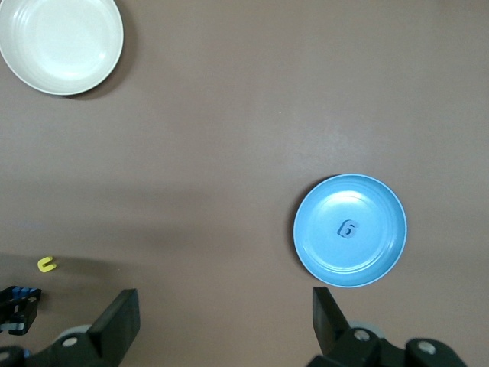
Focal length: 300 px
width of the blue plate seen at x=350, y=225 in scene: 7.7 in.
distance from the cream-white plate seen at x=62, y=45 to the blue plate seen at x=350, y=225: 22.9 in.
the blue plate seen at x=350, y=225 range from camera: 20.5 in.
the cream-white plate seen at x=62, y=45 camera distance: 19.5 in.
